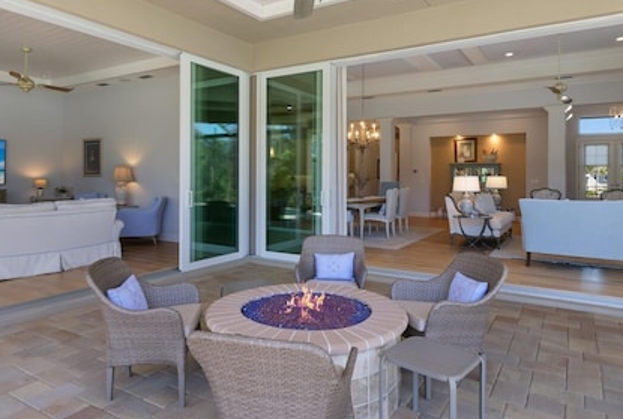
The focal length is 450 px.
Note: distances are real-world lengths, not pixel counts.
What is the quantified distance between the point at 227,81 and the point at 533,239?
485 cm

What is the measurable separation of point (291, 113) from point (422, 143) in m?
7.97

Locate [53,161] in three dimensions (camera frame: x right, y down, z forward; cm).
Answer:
(-595, -112, 1003)

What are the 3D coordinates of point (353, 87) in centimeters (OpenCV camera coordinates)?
(98, -291, 1048)

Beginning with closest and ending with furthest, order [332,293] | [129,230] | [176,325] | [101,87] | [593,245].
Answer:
[176,325], [332,293], [593,245], [129,230], [101,87]

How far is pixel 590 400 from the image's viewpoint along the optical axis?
9.29 feet

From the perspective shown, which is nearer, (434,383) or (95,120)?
(434,383)

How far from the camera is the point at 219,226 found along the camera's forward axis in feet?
20.8

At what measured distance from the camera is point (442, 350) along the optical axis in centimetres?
246

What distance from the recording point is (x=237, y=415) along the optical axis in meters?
1.77

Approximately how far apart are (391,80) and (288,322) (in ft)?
27.6

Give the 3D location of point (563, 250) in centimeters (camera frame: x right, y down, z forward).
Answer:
(337, 52, 619)

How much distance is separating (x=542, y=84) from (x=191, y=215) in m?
7.66

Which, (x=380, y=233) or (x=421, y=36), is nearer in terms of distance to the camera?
(x=421, y=36)

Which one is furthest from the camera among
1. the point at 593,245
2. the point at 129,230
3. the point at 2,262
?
the point at 129,230

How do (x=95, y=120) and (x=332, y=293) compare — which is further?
(x=95, y=120)

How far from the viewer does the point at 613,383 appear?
3051 mm

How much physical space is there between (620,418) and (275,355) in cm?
219

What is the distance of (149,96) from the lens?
28.4 ft

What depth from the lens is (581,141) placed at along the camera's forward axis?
39.4 feet

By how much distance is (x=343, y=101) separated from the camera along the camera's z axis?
6222mm

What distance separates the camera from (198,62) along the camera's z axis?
570cm

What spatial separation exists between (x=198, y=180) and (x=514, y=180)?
1080 centimetres
